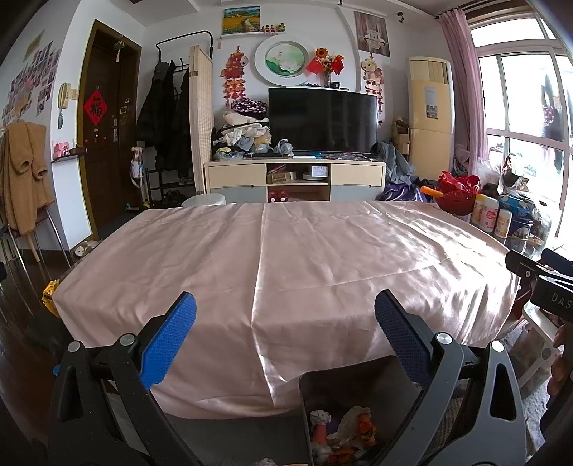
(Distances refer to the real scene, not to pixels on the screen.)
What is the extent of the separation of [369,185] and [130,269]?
1751mm

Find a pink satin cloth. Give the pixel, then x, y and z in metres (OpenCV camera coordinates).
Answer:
(286, 258), at (-0.001, 0.047, 0.377)

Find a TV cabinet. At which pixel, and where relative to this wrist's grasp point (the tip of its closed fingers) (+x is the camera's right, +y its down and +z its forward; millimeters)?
(294, 176), offset (59, -492, 1670)

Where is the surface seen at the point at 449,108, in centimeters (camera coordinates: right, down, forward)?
(153.2, -115.4, 140.8)

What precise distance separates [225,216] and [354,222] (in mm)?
344

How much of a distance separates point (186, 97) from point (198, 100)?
43.5 cm

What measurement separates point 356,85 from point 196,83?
5.118 ft

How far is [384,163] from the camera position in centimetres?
164.5

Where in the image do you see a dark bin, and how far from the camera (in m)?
(343, 390), 0.340 m

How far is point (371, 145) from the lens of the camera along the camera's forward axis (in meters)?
1.995

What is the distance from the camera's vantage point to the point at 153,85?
1536mm

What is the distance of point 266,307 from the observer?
0.264m

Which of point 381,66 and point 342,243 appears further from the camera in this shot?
point 381,66

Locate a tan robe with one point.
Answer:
(25, 172)

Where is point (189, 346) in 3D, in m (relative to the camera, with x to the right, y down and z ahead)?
(-0.126, 0.149, 0.238)

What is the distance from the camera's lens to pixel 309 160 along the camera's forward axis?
1666mm

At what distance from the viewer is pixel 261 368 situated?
10.38 inches

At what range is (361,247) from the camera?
413mm

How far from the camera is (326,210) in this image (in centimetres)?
63.8

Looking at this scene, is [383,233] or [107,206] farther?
[107,206]

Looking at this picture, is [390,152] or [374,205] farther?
[390,152]
